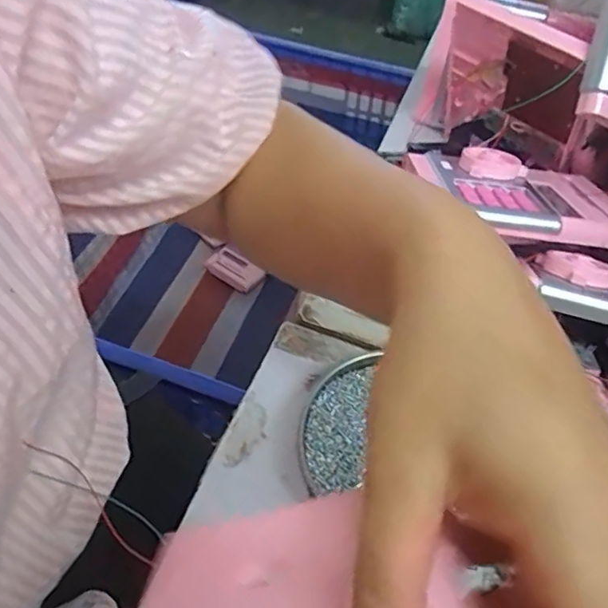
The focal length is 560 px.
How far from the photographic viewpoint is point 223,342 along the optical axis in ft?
4.18

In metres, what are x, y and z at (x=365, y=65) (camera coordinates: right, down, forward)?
(0.126, -0.481, 1.125)

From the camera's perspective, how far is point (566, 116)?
461 mm

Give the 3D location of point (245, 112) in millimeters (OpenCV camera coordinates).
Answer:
(-31, -101, 296)

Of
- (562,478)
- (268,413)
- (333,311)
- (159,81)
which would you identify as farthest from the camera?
(333,311)

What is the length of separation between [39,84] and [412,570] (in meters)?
0.23

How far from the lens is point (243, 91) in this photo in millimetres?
304

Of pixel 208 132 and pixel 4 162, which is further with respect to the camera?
pixel 208 132

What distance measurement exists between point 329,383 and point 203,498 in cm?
11.4

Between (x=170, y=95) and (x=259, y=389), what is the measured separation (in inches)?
8.64

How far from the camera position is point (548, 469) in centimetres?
13.2

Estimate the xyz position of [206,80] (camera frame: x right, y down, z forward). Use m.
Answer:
(-0.048, -0.111, 0.277)

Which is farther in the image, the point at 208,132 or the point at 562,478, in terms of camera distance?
the point at 208,132

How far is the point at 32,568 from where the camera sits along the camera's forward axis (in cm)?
31.6

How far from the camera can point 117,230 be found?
30.7cm

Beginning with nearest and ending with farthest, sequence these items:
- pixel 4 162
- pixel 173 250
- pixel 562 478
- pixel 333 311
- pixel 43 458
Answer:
pixel 562 478
pixel 4 162
pixel 43 458
pixel 333 311
pixel 173 250

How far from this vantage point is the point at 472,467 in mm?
138

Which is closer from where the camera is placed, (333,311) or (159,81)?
(159,81)

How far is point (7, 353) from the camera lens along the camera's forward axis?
0.787 feet

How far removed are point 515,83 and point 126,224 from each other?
35.9cm

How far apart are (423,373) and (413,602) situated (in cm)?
5.8

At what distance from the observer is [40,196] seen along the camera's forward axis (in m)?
0.24

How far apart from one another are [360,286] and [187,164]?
0.12 meters
